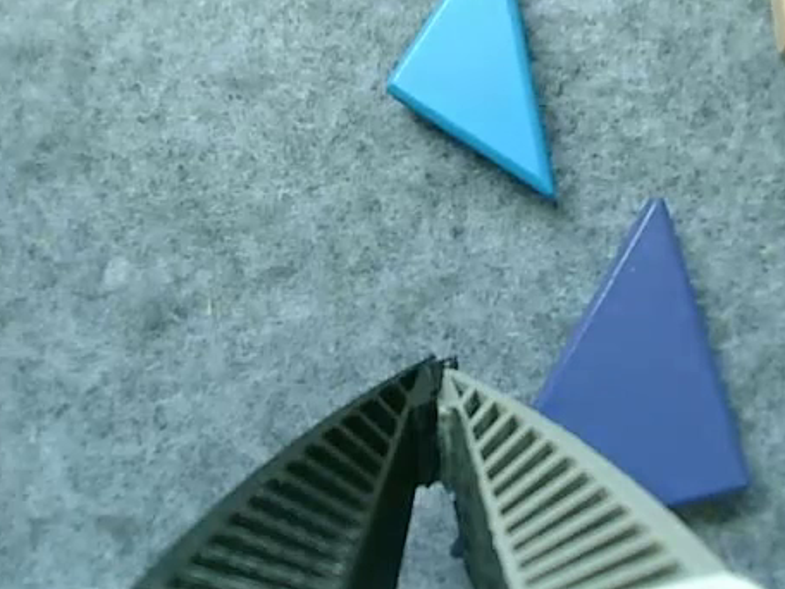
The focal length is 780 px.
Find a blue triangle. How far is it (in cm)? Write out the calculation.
Position in the image: (462, 74)
Endpoints: (387, 87), (527, 59)
Size in the image = √((527 − 387)² + (87 − 59)²) = 143 px
Actual size ≈ 2.4 cm
Depth = focal length × actual size / size in the image = 780 × 2.4 / 143 = 13.1 cm
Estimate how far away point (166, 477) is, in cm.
14.4
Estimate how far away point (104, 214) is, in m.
0.15
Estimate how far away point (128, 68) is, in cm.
15.1
